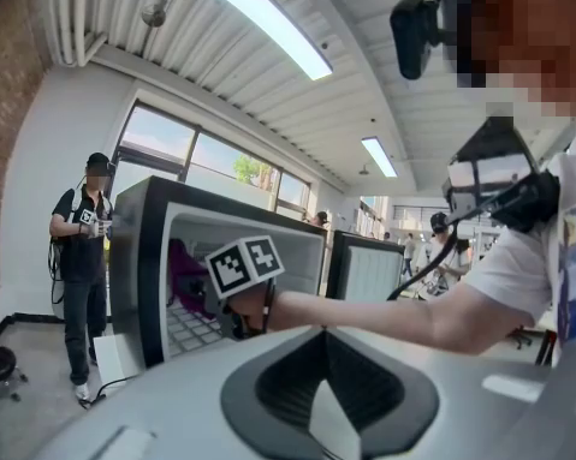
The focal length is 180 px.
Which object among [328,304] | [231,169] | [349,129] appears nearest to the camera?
[328,304]

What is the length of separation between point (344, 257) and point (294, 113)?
2370 mm

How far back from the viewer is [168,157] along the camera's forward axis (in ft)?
6.856

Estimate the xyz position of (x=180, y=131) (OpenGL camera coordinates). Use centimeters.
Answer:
(-143.7, 128.6, -212.5)

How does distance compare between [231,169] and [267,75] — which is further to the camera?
[231,169]

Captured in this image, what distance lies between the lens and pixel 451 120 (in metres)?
1.368

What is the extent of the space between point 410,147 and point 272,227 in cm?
286.5

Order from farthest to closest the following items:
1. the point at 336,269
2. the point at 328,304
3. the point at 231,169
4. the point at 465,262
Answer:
the point at 231,169 > the point at 465,262 > the point at 336,269 > the point at 328,304

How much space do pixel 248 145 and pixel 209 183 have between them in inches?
32.98

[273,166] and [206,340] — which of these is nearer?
[206,340]

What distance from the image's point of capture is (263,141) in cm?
268.5

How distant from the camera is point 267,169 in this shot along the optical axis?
128.83 inches

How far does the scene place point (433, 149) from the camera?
198.4 cm

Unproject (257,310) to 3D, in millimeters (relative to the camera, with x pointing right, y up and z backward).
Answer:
(-45, -115, -247)

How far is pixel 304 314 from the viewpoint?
231mm

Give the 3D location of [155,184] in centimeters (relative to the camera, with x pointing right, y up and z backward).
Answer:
(-12.1, 4.1, -14.9)

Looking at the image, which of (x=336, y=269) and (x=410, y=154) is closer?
(x=336, y=269)

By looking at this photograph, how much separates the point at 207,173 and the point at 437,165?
3.611 metres

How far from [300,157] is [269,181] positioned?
705mm

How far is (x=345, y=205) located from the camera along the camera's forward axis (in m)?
3.988

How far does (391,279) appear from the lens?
557 mm

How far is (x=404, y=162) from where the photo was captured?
238.5 cm

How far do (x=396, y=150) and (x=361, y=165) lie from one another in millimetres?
835
